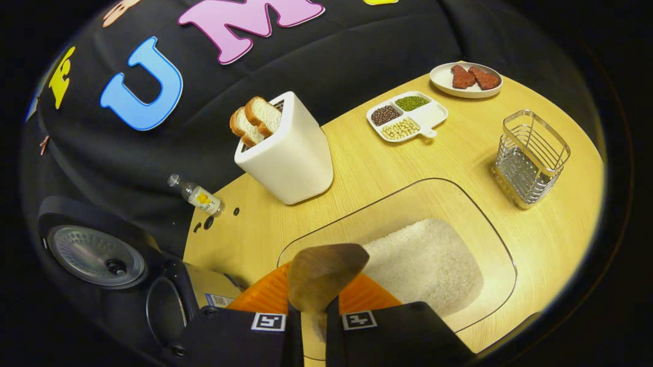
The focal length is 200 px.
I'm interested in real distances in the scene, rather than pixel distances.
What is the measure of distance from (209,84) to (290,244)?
1.717 feet

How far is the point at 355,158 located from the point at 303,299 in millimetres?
346

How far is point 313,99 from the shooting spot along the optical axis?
1.823ft

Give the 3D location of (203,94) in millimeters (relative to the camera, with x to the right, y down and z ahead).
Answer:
(-350, -291, 430)

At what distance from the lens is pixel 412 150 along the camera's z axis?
33.4cm

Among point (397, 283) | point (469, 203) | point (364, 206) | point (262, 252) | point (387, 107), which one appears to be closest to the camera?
point (397, 283)

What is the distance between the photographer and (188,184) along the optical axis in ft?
1.45

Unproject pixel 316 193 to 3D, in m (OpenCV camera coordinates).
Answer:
(-0.020, 0.021, 0.374)

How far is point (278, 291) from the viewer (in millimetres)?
97

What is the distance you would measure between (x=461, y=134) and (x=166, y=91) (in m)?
0.75

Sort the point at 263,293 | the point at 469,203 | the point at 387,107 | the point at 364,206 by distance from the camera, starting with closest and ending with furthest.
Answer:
1. the point at 263,293
2. the point at 469,203
3. the point at 364,206
4. the point at 387,107

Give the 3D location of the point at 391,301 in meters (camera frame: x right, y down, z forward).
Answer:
(0.036, 0.072, 0.085)

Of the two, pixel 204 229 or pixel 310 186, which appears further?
pixel 204 229

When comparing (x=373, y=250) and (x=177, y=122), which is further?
(x=177, y=122)

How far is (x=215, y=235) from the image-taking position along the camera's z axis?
46.6 centimetres

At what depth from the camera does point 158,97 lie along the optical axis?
0.36 m

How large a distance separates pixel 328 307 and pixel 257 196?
437mm

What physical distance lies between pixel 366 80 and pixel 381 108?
0.21m

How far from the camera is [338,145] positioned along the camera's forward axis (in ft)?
1.49

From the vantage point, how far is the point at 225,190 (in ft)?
1.95

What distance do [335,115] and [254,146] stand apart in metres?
0.40

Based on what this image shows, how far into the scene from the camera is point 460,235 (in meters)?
0.21

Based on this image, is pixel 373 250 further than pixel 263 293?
Yes
